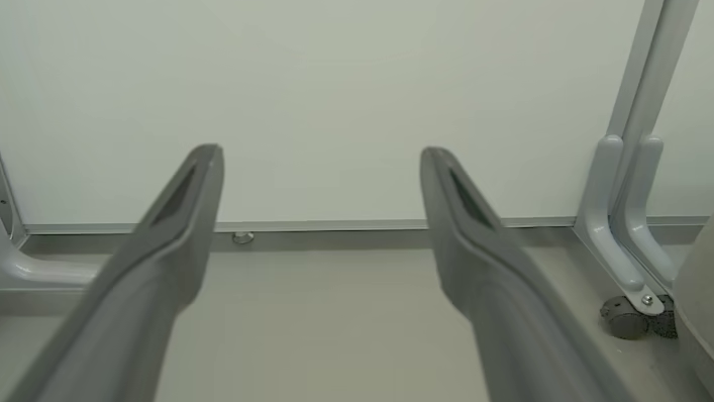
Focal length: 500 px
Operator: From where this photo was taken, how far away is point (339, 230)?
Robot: 945 mm
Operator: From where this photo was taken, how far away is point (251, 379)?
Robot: 681 mm
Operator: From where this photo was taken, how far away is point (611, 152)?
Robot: 814 mm
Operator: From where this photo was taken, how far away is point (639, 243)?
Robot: 850 mm
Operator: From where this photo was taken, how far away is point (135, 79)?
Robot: 657 mm
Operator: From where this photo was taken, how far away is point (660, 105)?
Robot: 786 mm
